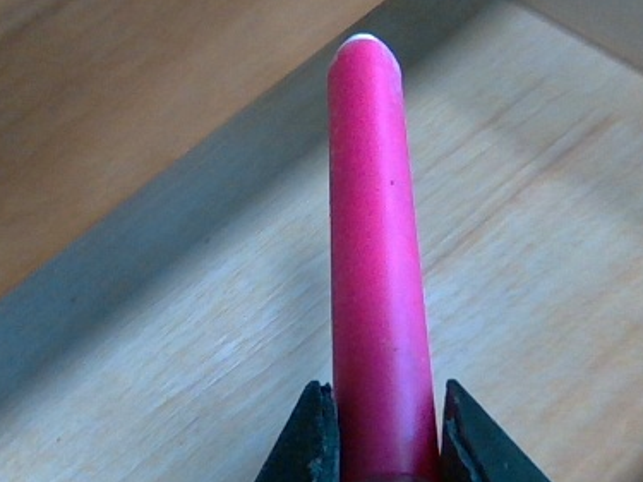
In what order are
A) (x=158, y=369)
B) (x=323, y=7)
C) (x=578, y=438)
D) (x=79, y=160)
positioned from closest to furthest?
(x=79, y=160), (x=323, y=7), (x=578, y=438), (x=158, y=369)

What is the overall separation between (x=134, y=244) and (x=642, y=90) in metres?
0.240

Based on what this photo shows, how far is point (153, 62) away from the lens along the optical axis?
15.6cm

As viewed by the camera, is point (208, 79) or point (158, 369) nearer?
point (208, 79)

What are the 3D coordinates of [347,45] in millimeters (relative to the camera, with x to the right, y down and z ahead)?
(5, -41, 147)

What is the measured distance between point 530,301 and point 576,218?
44 millimetres

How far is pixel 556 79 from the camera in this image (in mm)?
326

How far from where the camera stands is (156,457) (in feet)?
0.848

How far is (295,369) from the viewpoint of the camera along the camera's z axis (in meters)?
0.272

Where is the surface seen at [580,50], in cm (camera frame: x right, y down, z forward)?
(12.4, -9.1, 33.3)

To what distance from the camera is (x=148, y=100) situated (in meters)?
0.163

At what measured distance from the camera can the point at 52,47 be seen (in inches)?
5.21

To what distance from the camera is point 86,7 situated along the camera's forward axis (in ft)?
0.432

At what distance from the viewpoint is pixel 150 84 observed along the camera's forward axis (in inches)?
6.29

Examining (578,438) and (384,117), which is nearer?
(384,117)

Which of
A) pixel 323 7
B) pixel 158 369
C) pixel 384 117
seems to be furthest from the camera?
pixel 158 369

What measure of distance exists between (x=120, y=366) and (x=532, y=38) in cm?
24.6

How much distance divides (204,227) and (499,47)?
168 millimetres

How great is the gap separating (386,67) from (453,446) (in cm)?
8.6

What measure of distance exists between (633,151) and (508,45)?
8.2 centimetres

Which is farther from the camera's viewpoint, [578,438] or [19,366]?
[19,366]

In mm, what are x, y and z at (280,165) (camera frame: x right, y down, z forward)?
(-19, -35, 321)

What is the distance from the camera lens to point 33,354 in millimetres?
279
